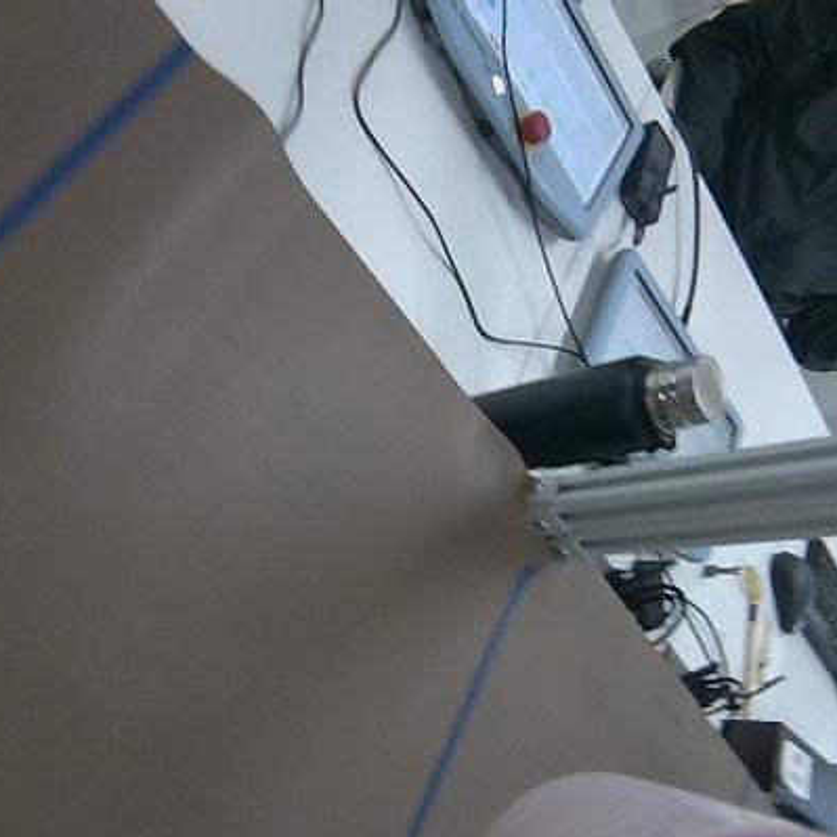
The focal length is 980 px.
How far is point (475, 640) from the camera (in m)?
0.637
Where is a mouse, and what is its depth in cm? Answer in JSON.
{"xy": [791, 575], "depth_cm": 125.1}
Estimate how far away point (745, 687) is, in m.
1.175
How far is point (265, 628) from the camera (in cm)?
51.0
